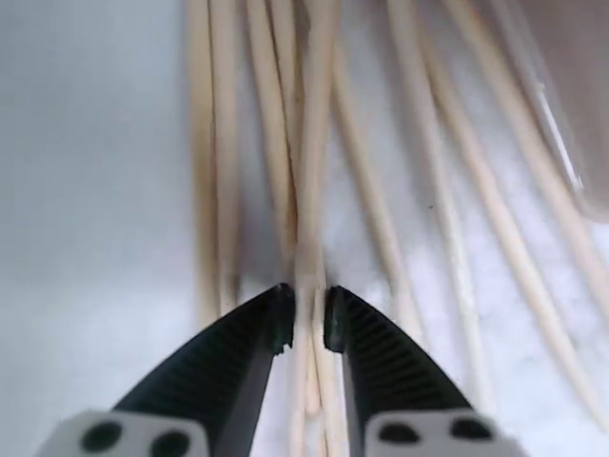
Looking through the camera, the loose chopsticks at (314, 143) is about 13.7 centimeters away.
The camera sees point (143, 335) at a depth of 15.1 centimeters.
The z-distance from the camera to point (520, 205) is 14.8 centimeters.
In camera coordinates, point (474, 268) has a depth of 15.4 centimeters.
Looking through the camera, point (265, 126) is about 13.7 centimeters away.
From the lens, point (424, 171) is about 14.5 centimeters away.
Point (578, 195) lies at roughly 14.4 centimeters from the camera.
